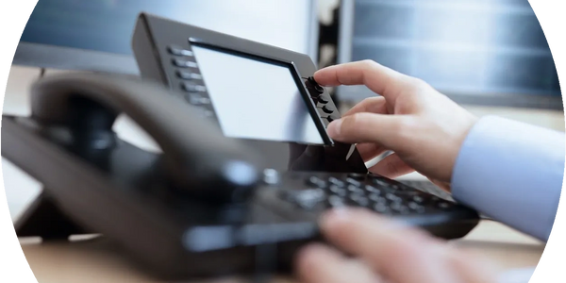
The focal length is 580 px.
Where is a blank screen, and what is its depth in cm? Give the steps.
Location: (256, 98)
Edge pixels: (192, 50), (323, 143)
Apparent size = √((323 - 192)² + (143 - 50)²) = 161 px
True size ≈ 13.5 cm
Depth = focal length × true size / apparent size = 580 × 13.5 / 161 = 48.6 cm
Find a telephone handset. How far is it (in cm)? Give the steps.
Location: (161, 121)
Edge pixels: (41, 81), (258, 179)
Apparent size = √((258 - 41)² + (179 - 81)²) = 238 px
True size ≈ 13.4 cm
Depth = focal length × true size / apparent size = 580 × 13.4 / 238 = 32.7 cm
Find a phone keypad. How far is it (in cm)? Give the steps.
Location: (365, 194)
Edge pixels: (282, 191), (454, 204)
Apparent size = √((454 - 282)² + (204 - 191)²) = 172 px
True size ≈ 11.8 cm
Depth = focal length × true size / apparent size = 580 × 11.8 / 172 = 39.8 cm
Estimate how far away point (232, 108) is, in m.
0.456
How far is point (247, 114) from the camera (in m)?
0.467
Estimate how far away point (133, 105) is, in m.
0.331
